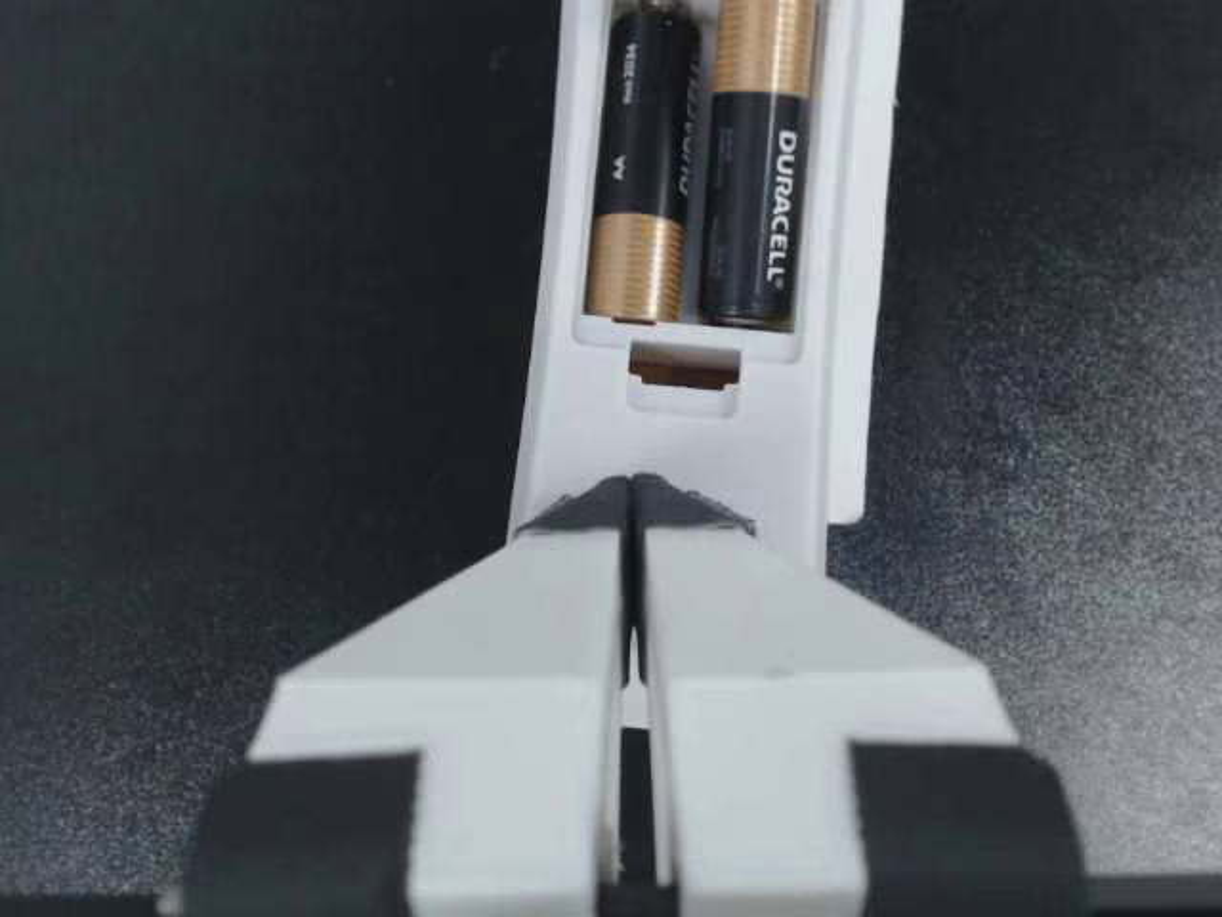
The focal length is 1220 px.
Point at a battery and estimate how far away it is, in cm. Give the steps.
Position in the image: (642, 182)
Endpoints: (600, 156), (691, 164)
Span in the image = √((691 - 600)² + (164 - 156)²) = 91 px
True span ≈ 1.3 cm
Distance = focal length × true span / span in the image = 1220 × 1.3 / 91 = 17.4 cm
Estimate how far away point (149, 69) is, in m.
0.207
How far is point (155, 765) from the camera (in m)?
0.197
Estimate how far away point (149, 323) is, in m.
0.203
